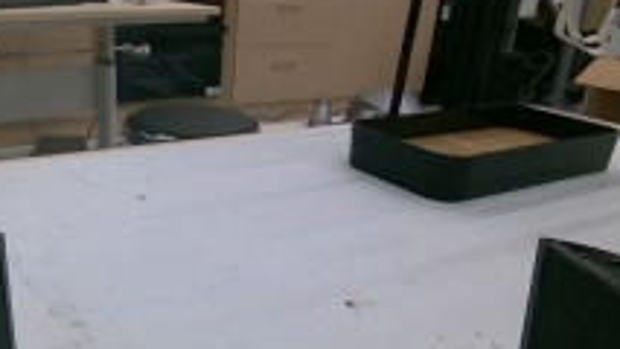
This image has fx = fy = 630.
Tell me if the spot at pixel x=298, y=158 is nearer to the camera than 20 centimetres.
No
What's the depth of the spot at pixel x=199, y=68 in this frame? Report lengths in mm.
2942 millimetres
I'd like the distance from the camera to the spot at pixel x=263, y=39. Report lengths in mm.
3061 millimetres
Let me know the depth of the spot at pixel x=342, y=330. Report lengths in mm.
254 millimetres
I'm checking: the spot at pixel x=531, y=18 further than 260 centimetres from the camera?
Yes
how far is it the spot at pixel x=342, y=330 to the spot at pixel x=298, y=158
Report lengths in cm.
23.4 centimetres
